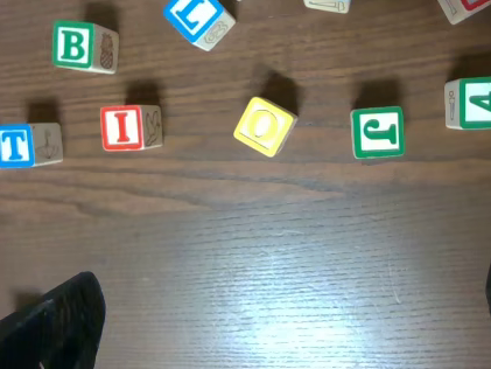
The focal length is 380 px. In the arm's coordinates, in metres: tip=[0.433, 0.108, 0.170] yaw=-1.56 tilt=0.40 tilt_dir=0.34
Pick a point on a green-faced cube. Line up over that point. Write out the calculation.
Green-faced cube: at (479, 98)
Spot straight below the gripper: (318, 193)
Offset right in the picture ≈ 0.096 m
Offset up in the picture ≈ 0.063 m
Picture right, in the arm's axes = (cos(yaw), sin(yaw)) = (cos(-1.56), sin(-1.56)) = (0.011, -1.000)
Picture up, in the arm's axes = (-sin(yaw), cos(yaw)) = (1.000, 0.011)
Move = offset right × picture right + offset up × picture up = 0.096 × (0.011, -1.000) + 0.063 × (1.000, 0.011) = (0.064, -0.095) m
New position = tip + move = (0.433, 0.108) + (0.064, -0.095) = (0.497, 0.013) m
Length of the move = √(0.064² + (-0.095)²) = 0.115 m
Lined up to begin with (within 0.02 m)? 0.115 ≥ 0.02, so no
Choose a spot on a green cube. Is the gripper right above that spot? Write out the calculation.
Green cube: at (85, 43)
Spot straight below the gripper: (318, 193)
Offset right in the picture ≈ -0.153 m
Offset up in the picture ≈ 0.102 m
Picture right, in the arm's axes = (cos(yaw), sin(yaw)) = (cos(-1.56), sin(-1.56)) = (0.011, -1.000)
Picture up, in the arm's axes = (-sin(yaw), cos(yaw)) = (1.000, 0.011)
Move = offset right × picture right + offset up × picture up = -0.153 × (0.011, -1.000) + 0.102 × (1.000, 0.011) = (0.100, 0.154) m
New position = tip + move = (0.433, 0.108) + (0.100, 0.154) = (0.533, 0.262) m
Length of the move = √(0.100² + 0.154²) = 0.184 m
Lined up (within 0.02 m)? 0.184 ≥ 0.02, so no
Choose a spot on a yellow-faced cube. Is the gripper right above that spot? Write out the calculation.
Yellow-faced cube: at (267, 122)
Spot straight below the gripper: (318, 193)
Offset right in the picture ≈ -0.030 m
Offset up in the picture ≈ 0.049 m
Picture right, in the arm's axes = (cos(yaw), sin(yaw)) = (cos(-1.56), sin(-1.56)) = (0.011, -1.000)
Picture up, in the arm's axes = (-sin(yaw), cos(yaw)) = (1.000, 0.011)
Move = offset right × picture right + offset up × picture up = -0.030 × (0.011, -1.000) + 0.049 × (1.000, 0.011) = (0.049, 0.031) m
New position = tip + move = (0.433, 0.108) + (0.049, 0.031) = (0.482, 0.139) m
Length of the move = √(0.049² + 0.031²) = 0.058 m
Lined up (within 0.02 m)? 0.058 ≥ 0.02, so no
